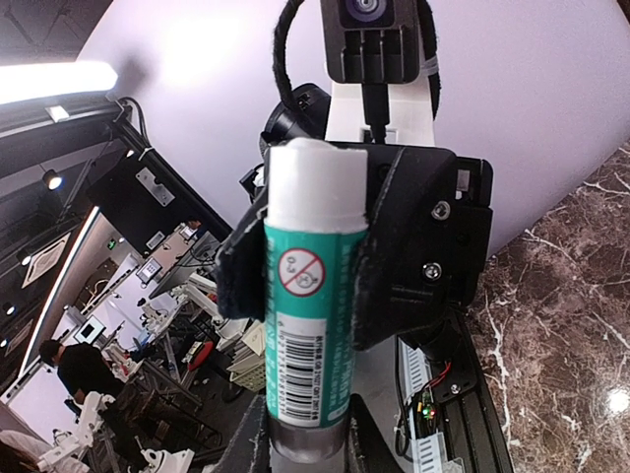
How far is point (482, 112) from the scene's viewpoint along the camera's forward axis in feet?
1.73

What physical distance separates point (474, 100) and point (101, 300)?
383.2cm

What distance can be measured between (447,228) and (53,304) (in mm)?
5333

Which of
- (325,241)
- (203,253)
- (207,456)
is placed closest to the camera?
(325,241)

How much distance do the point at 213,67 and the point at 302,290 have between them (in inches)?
24.36

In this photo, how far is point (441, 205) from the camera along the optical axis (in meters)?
0.11

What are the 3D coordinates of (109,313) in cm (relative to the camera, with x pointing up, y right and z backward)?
(-82.1, -210.5, -314.6)

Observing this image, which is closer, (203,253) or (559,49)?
(559,49)

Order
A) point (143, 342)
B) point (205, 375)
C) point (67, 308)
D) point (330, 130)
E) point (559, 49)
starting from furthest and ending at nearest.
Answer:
point (205, 375) > point (143, 342) > point (67, 308) > point (559, 49) > point (330, 130)

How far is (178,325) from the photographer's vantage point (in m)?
3.54

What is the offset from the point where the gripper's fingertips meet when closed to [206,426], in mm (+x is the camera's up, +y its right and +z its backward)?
(-1547, -845, -2381)

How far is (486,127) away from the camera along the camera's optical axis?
21.15 inches

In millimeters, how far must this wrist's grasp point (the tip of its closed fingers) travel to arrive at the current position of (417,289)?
53

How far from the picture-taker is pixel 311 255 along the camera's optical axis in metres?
0.07

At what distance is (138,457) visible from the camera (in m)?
0.68

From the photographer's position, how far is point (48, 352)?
204.9 cm

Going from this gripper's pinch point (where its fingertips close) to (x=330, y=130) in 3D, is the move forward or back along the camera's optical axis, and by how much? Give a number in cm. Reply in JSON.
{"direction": "forward", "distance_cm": 6.1}

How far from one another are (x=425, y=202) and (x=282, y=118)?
153 mm

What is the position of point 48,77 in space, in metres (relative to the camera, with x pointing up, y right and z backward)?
(0.243, -0.391, -0.370)

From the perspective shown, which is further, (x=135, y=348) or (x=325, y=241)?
(x=135, y=348)

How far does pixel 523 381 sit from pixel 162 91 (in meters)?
0.79

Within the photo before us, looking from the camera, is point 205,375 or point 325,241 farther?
point 205,375

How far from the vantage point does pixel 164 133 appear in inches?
24.78

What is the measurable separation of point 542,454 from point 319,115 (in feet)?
1.35

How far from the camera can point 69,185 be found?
11.653 ft

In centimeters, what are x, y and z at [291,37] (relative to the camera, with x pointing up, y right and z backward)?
(35.2, -2.5, -52.6)

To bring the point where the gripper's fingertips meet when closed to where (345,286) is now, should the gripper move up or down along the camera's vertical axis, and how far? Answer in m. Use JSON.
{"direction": "up", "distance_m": 0.042}
